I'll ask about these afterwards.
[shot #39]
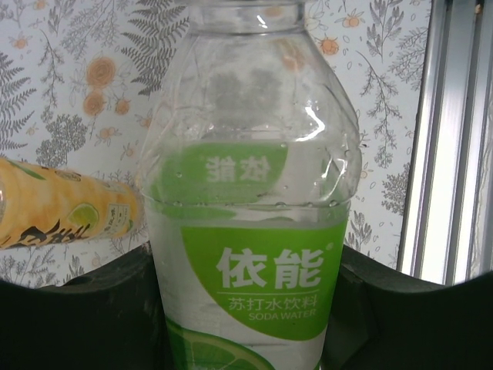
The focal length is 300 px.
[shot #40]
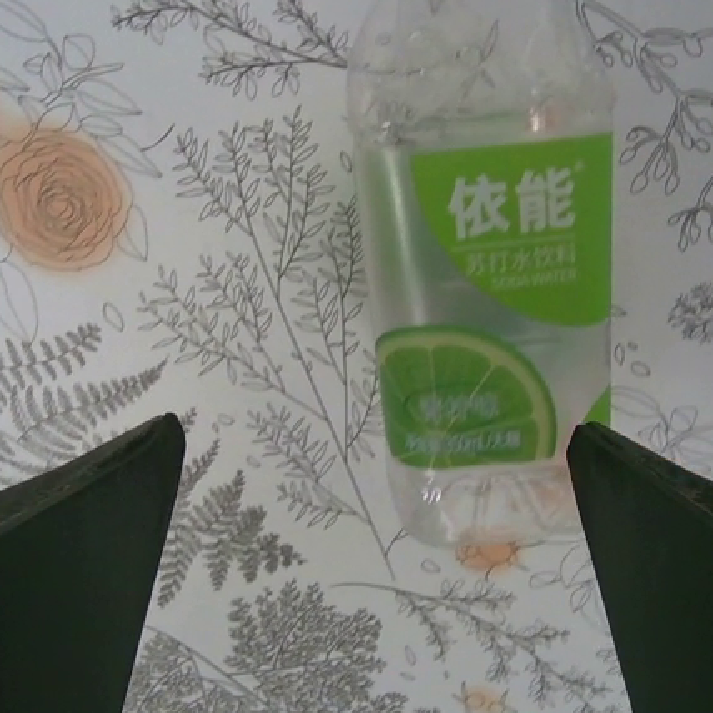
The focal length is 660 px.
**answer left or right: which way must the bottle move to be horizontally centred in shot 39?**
right

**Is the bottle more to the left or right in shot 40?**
right

